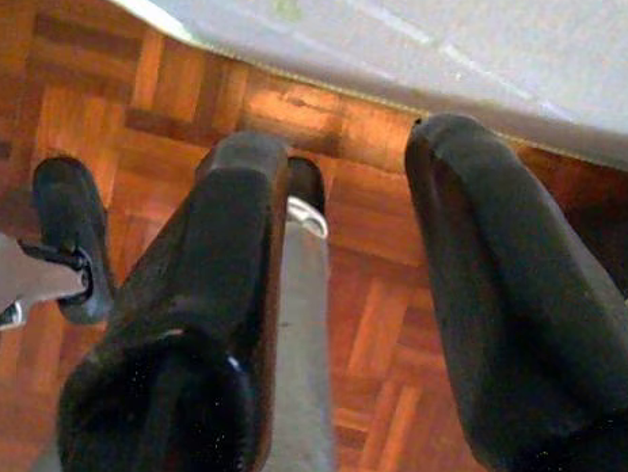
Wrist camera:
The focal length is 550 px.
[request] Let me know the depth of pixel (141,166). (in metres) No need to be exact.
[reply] about 0.66 metres
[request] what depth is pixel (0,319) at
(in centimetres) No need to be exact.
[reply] about 49 centimetres
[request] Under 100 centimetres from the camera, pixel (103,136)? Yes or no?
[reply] yes
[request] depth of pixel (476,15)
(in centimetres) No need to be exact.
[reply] about 22 centimetres
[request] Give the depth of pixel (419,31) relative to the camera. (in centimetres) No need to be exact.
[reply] about 27 centimetres
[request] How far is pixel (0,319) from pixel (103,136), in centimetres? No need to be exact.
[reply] about 26 centimetres
